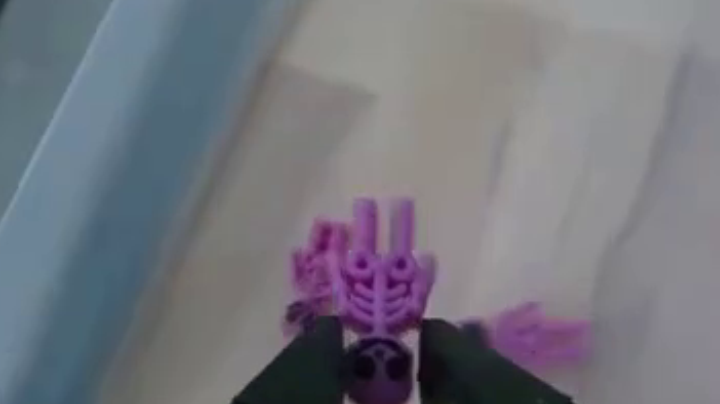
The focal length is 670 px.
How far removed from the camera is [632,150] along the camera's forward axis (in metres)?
0.184

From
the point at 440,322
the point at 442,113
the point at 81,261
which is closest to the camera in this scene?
the point at 440,322

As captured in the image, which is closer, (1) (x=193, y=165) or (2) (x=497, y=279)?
(2) (x=497, y=279)

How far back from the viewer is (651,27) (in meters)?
0.192

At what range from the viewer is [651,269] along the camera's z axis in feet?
0.574

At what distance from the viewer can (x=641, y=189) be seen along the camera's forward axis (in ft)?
0.593

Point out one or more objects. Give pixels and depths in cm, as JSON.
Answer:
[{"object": "purple skeleton trinket", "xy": [376, 296], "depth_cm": 10.7}]

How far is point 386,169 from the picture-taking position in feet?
0.643

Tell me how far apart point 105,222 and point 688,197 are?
156mm

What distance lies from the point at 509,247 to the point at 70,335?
0.124 m

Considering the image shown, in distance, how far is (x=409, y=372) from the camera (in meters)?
0.104

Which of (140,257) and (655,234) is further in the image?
(140,257)

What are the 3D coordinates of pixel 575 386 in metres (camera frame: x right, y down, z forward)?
(0.055, 0.047, 0.171)

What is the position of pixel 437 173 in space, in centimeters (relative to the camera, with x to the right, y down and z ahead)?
(2.2, -0.8, 19.3)

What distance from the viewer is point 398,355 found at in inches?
4.08

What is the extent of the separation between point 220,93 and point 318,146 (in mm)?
37

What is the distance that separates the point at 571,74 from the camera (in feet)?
0.632

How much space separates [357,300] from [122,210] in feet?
0.338
